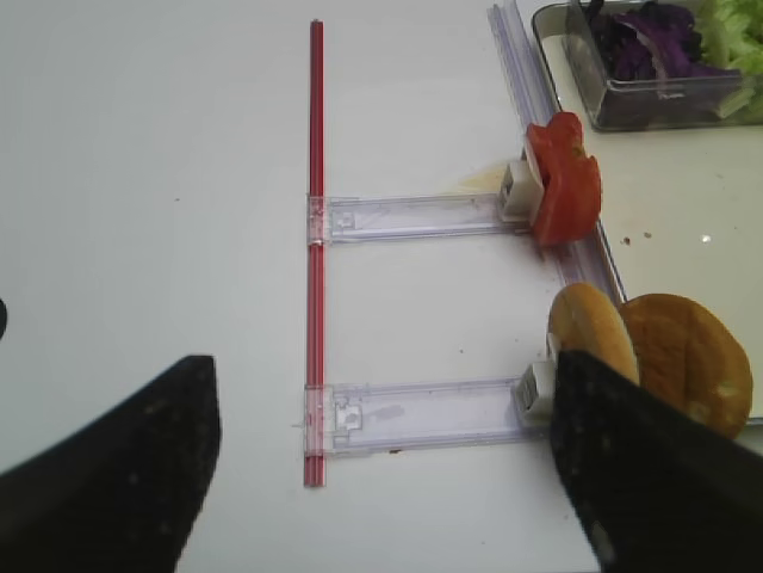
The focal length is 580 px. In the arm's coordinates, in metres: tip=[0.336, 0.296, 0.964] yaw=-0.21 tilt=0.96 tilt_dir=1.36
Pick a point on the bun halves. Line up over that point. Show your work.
Bun halves: at (650, 357)
Where the gripper would land: (384, 544)
Gap right in the picture ≈ 0.131 m
Gap up in the picture ≈ 0.073 m
Picture right, in the arm's axes = (cos(yaw), sin(yaw)) = (cos(-0.21), sin(-0.21)) = (0.978, -0.208)
Picture up, in the arm's axes = (-sin(yaw), cos(yaw)) = (0.208, 0.978)
Move = gap right * picture right + gap up * picture up = 0.131 * (0.978, -0.208) + 0.073 * (0.208, 0.978) = (0.143, 0.044) m
Target = tip + move = (0.336, 0.296) + (0.143, 0.044) = (0.479, 0.340) m
Length of the move = sqrt(0.143^2 + 0.044^2) = 0.150 m
Lined up before the move (within 0.02 m)? 0.150 >= 0.02, so no
